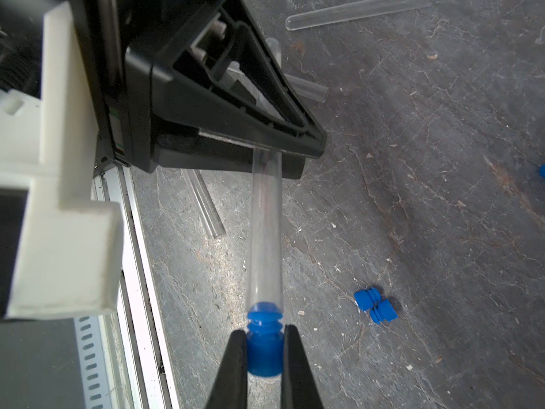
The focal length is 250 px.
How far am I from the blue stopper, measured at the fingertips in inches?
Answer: 0.4 inches
